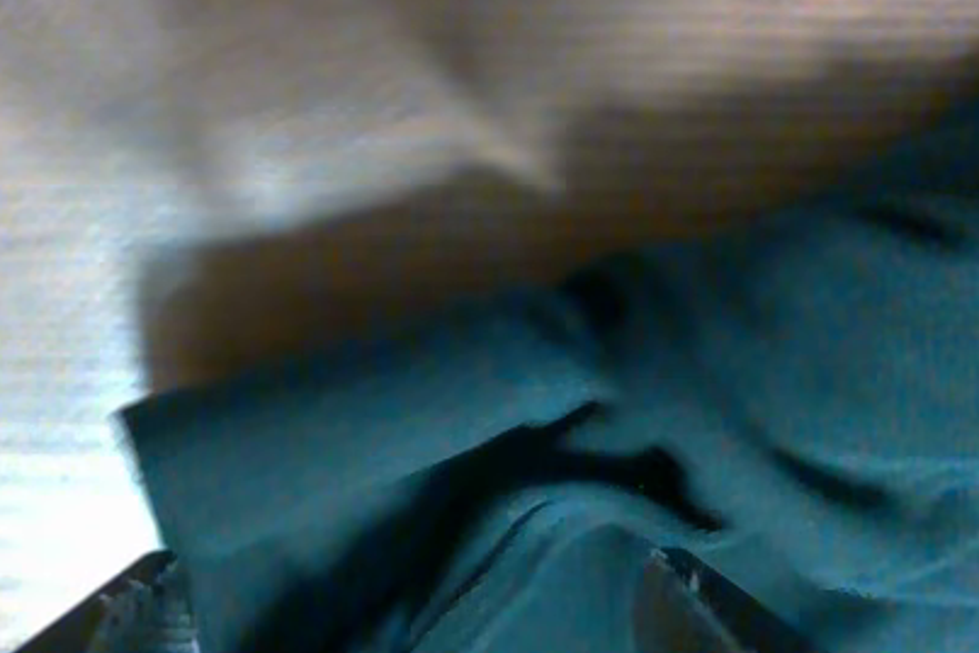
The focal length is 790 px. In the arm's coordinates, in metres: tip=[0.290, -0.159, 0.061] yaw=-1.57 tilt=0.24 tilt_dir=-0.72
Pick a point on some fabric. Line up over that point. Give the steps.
Fabric: at (851, 396)
Going straight down, the gripper lands at: (375, 455)
Offset right in the picture ~ 0.076 m
Offset up in the picture ~ 0.012 m
Picture right, in the arm's axes = (cos(yaw), sin(yaw)) = (cos(-1.57), sin(-1.57)) = (0.001, -1.000)
Picture up, in the arm's axes = (-sin(yaw), cos(yaw)) = (1.000, 0.001)
Move = offset right * picture right + offset up * picture up = 0.076 * (0.001, -1.000) + 0.012 * (1.000, 0.001) = (0.012, -0.076) m
Target = tip + move = (0.290, -0.159) + (0.012, -0.076) = (0.302, -0.235) m
Length of the move = sqrt(0.012**2 + (-0.076)**2) = 0.077 m
Lined up already (within 0.02 m)? 0.077 >= 0.02, so no
